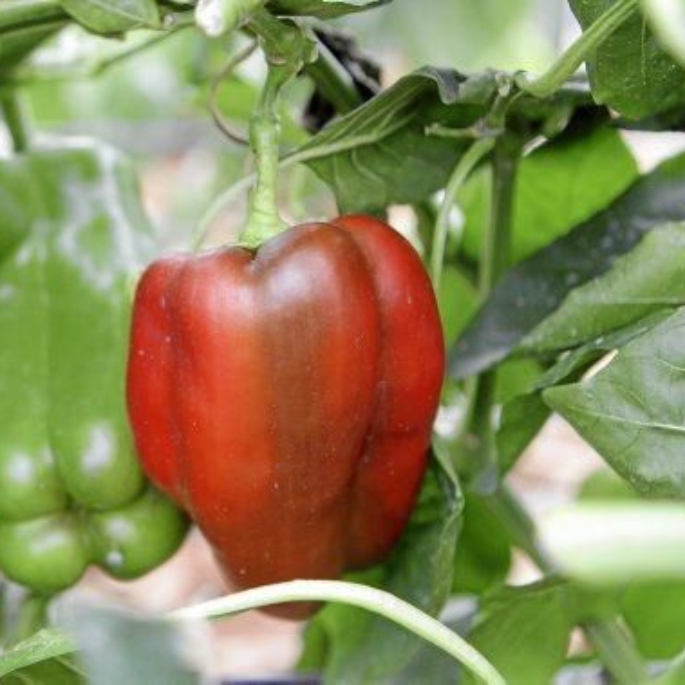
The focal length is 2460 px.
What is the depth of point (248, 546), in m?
0.606
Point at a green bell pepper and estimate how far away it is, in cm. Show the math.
Location: (53, 364)
Opposite edges: (35, 150), (71, 584)
Span in the image = √((71 − 35)² + (584 − 150)²) = 435 px
Actual span ≈ 12.2 cm
Distance = focal length × actual span / span in the image = 2460 × 12.2 / 435 = 69.0 cm
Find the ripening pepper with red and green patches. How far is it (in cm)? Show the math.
Location: (290, 396)
Opposite edges: (286, 609), (300, 226)
Span in the image = √((300 − 286)² + (609 − 226)²) = 383 px
Actual span ≈ 9.0 cm
Distance = focal length × actual span / span in the image = 2460 × 9.0 / 383 = 57.8 cm
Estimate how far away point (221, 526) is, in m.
0.602
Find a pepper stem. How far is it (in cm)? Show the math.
Location: (268, 121)
Opposite edges: (257, 246), (281, 22)
Span in the image = √((281 − 257)² + (246 − 22)²) = 225 px
Actual span ≈ 5.3 cm
Distance = focal length × actual span / span in the image = 2460 × 5.3 / 225 = 57.9 cm
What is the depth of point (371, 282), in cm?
57.2
